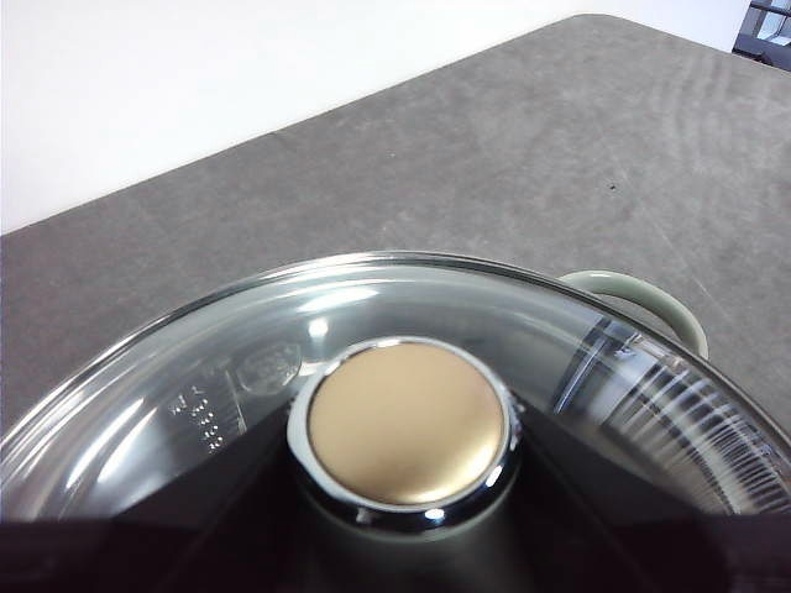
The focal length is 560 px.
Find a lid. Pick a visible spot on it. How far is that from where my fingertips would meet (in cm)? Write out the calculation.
Where the fingertips would meet: at (404, 410), depth: about 13.3 cm
Lid: at (512, 339), depth: about 17.4 cm
Forward = object depth - fingertip depth = 17.4 - 13.3 = 4.1 cm
Right of the fingertips: about 3.4 cm
Down from the fingertips: about -1.4 cm
Total distance = sqrt(forward^2 + right^2 + down^2) = sqrt(4.1^2 + 3.4^2 + (-1.4)^2) = 5.5 cm
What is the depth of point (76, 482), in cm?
14.4
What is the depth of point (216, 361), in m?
0.168
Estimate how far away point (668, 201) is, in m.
0.499
